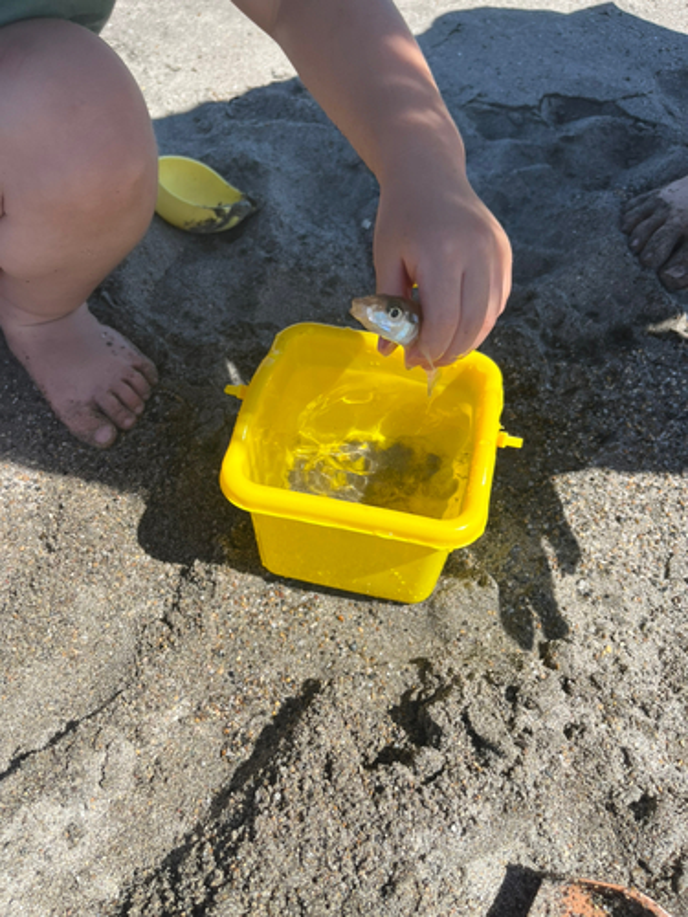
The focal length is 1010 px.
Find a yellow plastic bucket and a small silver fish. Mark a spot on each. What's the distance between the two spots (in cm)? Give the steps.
Yellow plastic bucket: at (364, 463), depth ~ 65.2 cm
Small silver fish: at (393, 323), depth ~ 49.2 cm
Gap across the image ~ 7.0 cm
Depth gap = 65.2 - 49.2 = 16.0 cm
Distance = sqrt(gap across the image**2 + depth gap**2) = sqrt(7.0**2 + 16.0**2) = 17.5 cm
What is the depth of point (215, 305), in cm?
77.0
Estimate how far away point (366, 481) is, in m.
0.642
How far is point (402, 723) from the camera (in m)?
0.554
